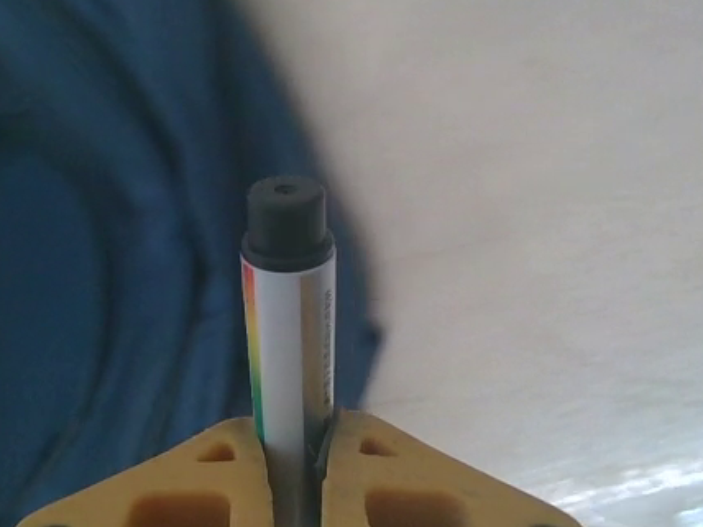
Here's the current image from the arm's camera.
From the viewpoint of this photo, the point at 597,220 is 21.1 centimetres away.
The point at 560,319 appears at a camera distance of 22.6 centimetres.
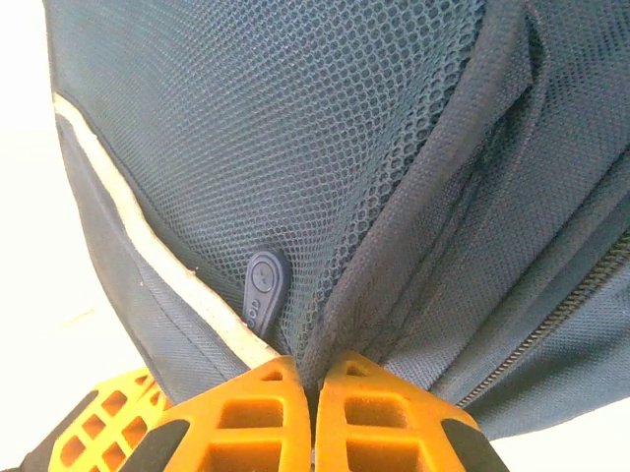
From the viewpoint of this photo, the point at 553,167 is 8.8 centimetres away.
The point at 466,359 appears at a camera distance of 11.2 centimetres.
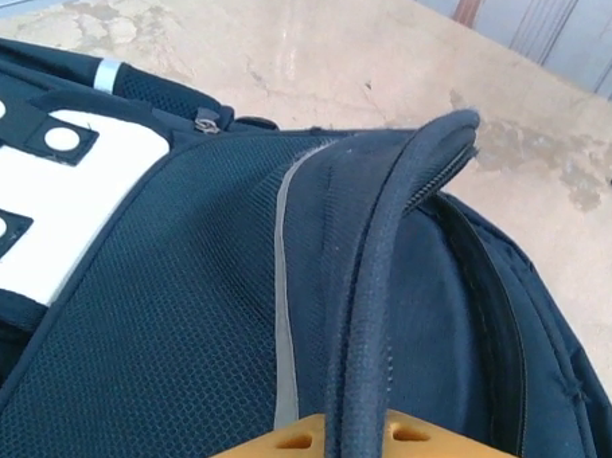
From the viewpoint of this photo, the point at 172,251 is 20.3 centimetres away.
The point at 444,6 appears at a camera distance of 68.8 centimetres.
